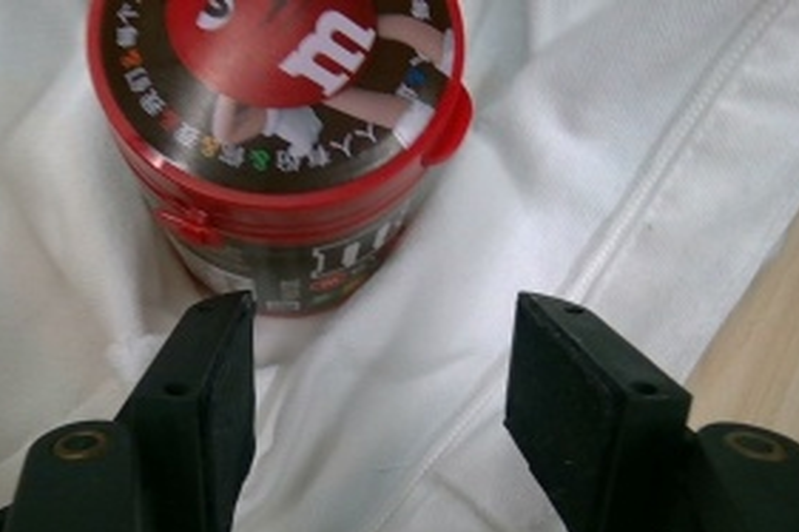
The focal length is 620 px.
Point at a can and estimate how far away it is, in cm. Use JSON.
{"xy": [288, 106], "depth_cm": 9.9}
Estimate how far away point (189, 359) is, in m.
0.08
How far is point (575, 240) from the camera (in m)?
0.16
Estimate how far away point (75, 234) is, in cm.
13.5
